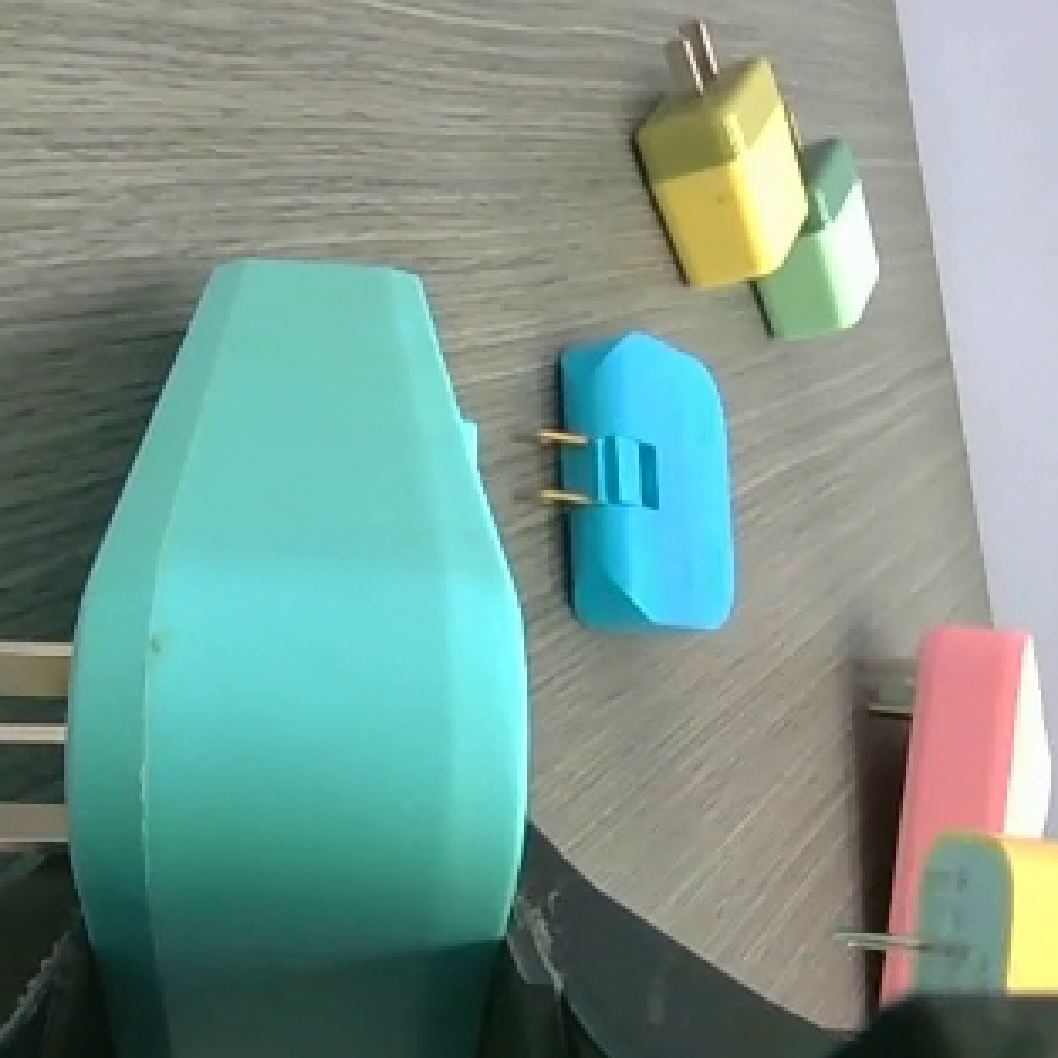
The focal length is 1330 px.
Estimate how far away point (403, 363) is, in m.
0.138
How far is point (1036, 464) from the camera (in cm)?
58.7
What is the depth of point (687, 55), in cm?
32.0
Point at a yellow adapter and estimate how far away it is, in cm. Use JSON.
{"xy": [718, 143], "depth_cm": 31.7}
